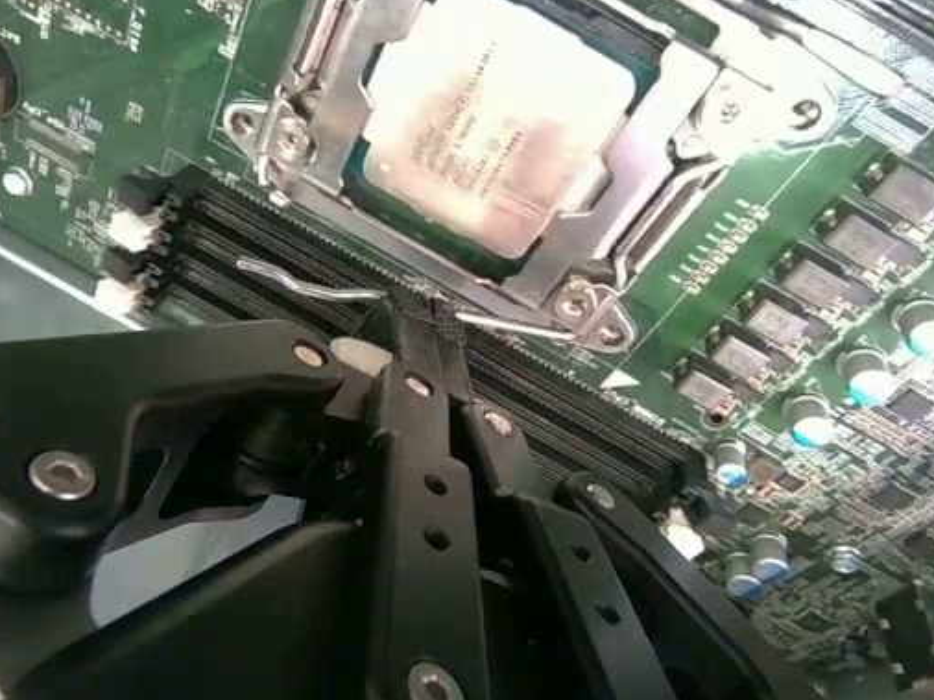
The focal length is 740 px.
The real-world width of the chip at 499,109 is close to five centimetres.
